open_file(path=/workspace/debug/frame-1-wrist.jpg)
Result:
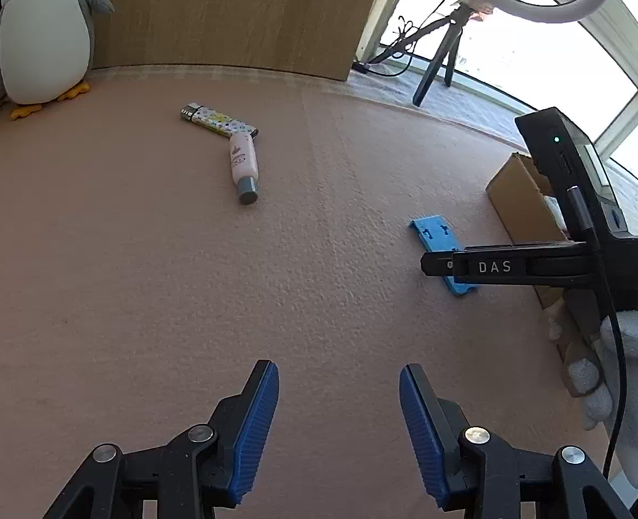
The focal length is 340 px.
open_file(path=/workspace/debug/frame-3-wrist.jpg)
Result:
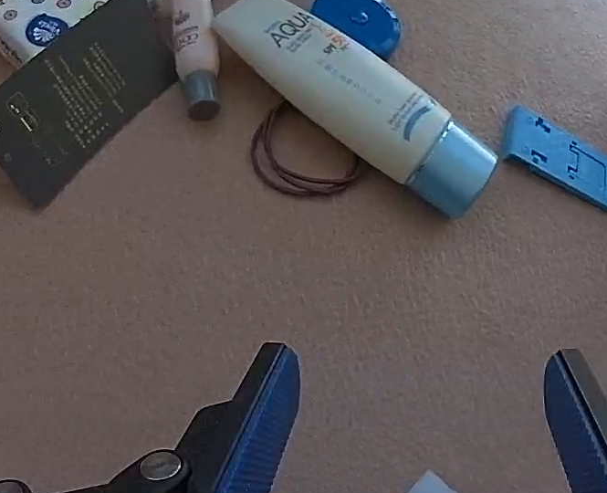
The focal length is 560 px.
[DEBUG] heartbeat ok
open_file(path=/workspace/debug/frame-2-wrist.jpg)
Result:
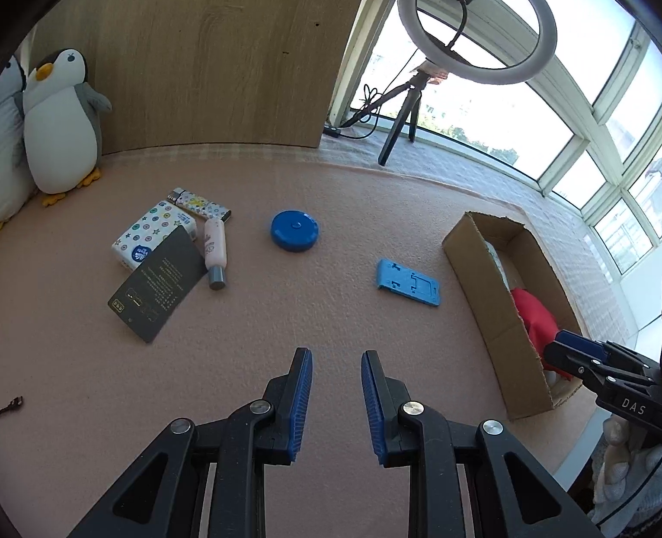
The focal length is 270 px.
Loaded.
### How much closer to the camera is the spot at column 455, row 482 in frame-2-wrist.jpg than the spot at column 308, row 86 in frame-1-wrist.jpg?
35.7 centimetres

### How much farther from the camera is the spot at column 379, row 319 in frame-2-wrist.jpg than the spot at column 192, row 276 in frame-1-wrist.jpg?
4.0 centimetres

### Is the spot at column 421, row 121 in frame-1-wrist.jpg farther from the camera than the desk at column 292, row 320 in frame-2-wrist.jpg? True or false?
true

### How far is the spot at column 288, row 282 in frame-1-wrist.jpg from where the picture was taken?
about 22.3 centimetres

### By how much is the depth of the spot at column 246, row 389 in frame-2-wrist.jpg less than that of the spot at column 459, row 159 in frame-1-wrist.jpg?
21.3 centimetres

